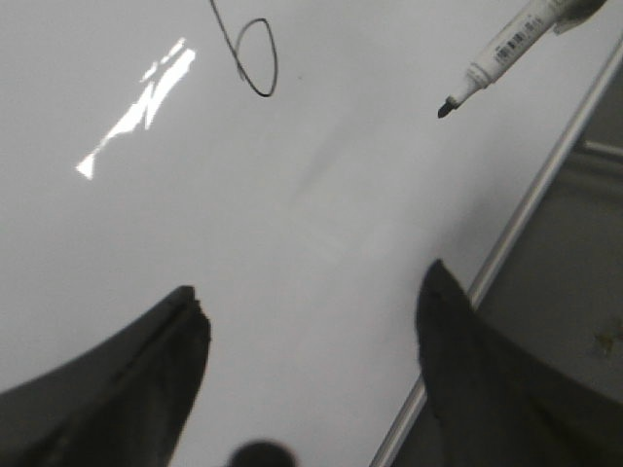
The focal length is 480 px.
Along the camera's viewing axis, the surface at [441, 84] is 41 centimeters out.
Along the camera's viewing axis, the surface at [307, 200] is 36 centimeters out.
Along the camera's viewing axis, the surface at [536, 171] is 46 centimeters out.
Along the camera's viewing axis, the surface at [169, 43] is 32 centimeters out.
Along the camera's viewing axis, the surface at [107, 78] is 30 centimeters out.
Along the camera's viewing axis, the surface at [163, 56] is 32 centimeters out.
